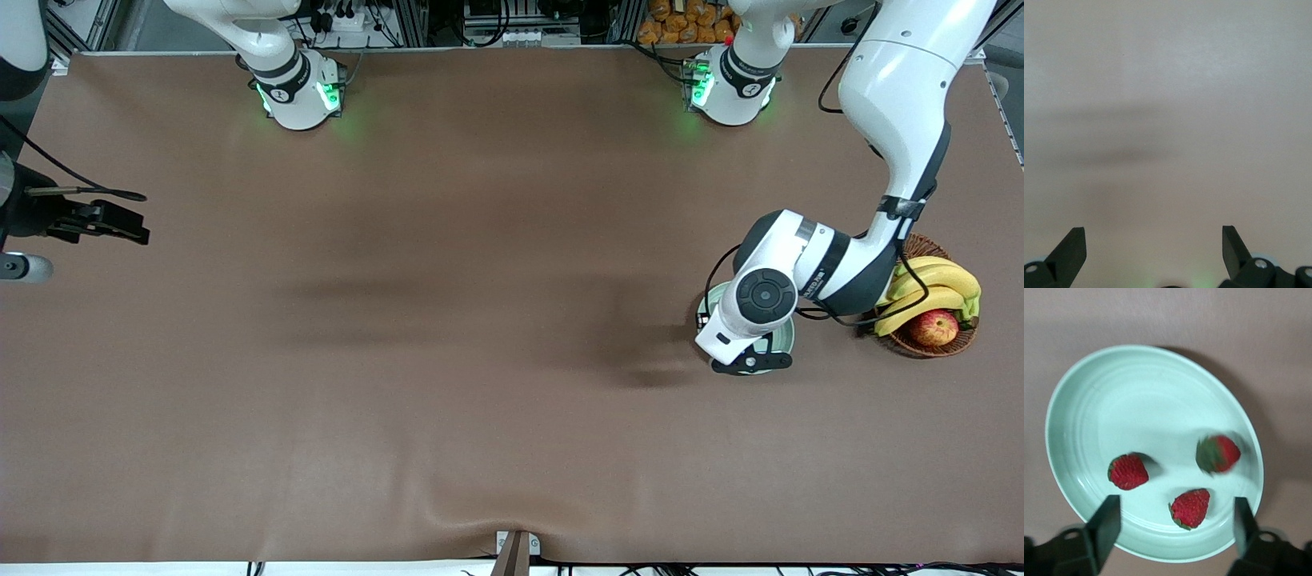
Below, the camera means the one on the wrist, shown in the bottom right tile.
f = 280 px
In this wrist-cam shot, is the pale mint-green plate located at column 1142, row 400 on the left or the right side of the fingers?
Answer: Should be left.
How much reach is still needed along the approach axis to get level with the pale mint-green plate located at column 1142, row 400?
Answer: Something like 8.1 cm.
